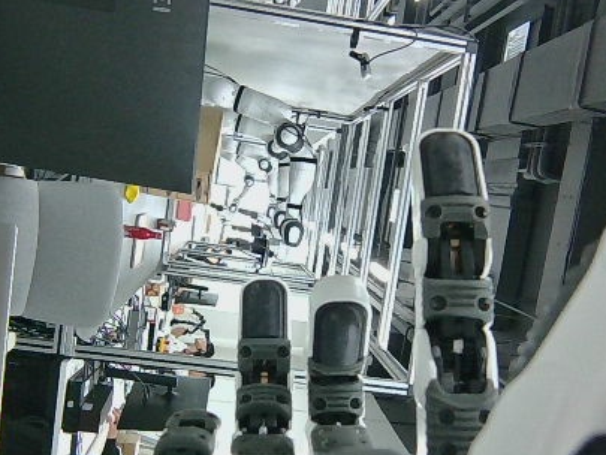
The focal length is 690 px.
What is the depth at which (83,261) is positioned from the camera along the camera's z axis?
2102mm

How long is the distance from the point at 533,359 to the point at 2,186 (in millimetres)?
2113

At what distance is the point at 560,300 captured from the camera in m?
0.099

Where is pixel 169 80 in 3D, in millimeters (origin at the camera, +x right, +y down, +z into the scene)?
(-151, -166, 796)

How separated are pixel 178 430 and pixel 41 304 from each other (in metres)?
1.987

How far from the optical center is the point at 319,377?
22.1cm

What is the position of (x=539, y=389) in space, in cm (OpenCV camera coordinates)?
(3.2, 2.2, 9.3)

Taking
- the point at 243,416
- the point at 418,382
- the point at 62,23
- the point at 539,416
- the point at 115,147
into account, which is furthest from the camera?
the point at 115,147

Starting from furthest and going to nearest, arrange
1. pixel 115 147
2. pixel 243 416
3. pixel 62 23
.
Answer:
pixel 115 147, pixel 62 23, pixel 243 416

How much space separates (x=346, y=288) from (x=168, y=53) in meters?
0.617

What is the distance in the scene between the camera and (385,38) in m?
2.280

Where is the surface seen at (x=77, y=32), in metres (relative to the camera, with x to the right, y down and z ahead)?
(-0.248, -0.214, 0.773)

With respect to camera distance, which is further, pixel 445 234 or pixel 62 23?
pixel 62 23

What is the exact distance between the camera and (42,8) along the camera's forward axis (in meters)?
0.763

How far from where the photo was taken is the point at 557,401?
89 millimetres

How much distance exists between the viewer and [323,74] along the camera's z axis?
10.311 ft

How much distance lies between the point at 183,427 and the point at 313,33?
230.0 cm

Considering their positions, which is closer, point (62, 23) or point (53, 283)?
point (62, 23)

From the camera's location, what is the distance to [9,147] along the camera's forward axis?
2.786 ft

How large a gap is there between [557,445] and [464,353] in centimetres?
9.6

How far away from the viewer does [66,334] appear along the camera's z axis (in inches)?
85.64

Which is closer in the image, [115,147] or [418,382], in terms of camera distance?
[418,382]

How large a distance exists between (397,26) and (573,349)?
228.9 centimetres
